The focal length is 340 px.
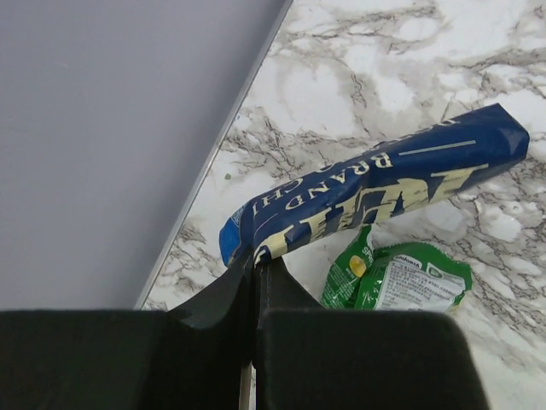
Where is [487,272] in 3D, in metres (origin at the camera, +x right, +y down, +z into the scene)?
(0.166, 0.049, 0.261)

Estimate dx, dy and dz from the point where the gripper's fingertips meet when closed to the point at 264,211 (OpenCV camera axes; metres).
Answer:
(0.003, -0.018, -0.019)

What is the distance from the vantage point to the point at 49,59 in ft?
0.819

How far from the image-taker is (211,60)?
0.371 meters

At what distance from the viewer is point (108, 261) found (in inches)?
14.52

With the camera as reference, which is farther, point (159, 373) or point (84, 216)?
point (84, 216)

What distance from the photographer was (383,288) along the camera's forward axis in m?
0.240

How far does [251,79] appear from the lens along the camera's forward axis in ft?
1.321

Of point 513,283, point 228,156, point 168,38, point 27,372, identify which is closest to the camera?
point 27,372

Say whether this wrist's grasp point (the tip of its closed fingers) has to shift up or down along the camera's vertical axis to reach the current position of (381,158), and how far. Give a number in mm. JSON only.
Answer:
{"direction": "up", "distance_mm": 36}

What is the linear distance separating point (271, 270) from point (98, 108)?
0.266m

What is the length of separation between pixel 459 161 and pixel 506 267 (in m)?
0.190

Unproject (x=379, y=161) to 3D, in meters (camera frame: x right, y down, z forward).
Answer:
(0.036, -0.017, 0.117)

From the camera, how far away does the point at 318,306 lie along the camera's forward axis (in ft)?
0.260

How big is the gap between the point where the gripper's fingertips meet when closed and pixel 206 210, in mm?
244

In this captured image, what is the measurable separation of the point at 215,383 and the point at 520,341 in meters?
0.277

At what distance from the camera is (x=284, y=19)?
1.304 feet

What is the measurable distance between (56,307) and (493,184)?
16.82 inches

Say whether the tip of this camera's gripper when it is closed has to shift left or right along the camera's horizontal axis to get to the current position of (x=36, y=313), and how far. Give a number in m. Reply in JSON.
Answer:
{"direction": "left", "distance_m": 0.017}

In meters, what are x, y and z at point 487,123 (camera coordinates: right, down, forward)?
(0.077, -0.031, 0.121)

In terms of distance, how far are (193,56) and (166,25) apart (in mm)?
43

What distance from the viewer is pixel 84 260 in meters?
0.343

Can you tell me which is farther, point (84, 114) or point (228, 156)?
point (228, 156)

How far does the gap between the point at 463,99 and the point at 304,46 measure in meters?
0.180

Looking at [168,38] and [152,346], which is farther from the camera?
[168,38]

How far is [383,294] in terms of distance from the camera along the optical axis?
0.239 meters

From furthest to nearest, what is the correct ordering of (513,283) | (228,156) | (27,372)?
(228,156) > (513,283) > (27,372)
